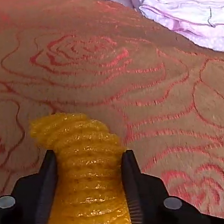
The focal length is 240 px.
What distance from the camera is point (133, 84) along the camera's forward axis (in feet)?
0.597

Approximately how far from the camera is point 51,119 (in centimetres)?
12.4

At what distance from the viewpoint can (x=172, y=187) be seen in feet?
0.435

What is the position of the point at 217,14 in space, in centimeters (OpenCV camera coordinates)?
(24.5, -21.7, 47.5)

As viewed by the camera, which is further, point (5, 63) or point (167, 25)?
point (167, 25)

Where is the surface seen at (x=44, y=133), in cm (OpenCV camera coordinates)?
(-3.4, 1.1, 12.0)

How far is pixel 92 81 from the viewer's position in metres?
0.177

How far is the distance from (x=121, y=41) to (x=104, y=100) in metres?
0.080

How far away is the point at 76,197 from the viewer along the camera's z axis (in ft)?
0.339

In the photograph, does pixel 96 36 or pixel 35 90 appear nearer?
pixel 35 90

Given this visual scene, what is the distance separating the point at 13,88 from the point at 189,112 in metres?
0.130

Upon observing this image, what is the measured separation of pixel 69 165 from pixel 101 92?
7.4 centimetres

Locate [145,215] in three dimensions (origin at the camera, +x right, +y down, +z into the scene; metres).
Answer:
(0.012, 0.035, 0.075)

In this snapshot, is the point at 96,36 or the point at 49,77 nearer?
the point at 49,77

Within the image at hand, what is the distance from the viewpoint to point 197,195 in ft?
0.430

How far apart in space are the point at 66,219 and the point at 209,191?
88 mm

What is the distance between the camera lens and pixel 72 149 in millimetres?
114

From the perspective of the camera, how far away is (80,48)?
0.202 metres

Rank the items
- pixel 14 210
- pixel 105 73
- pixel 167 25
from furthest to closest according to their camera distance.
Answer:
pixel 167 25 > pixel 105 73 > pixel 14 210

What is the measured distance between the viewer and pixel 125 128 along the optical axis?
0.509 ft

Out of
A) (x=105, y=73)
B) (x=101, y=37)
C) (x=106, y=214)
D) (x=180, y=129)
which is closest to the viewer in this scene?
(x=106, y=214)

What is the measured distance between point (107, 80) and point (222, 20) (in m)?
0.441

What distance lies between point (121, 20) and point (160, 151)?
0.167 metres
